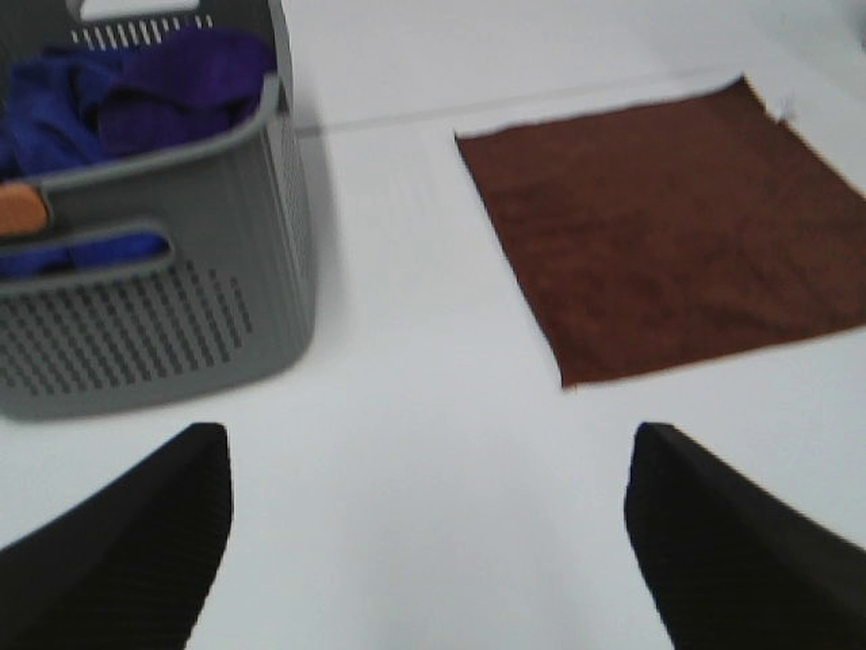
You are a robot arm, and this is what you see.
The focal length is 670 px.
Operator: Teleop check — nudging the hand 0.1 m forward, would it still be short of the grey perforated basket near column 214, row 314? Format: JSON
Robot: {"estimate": true}
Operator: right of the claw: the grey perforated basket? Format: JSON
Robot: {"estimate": false}
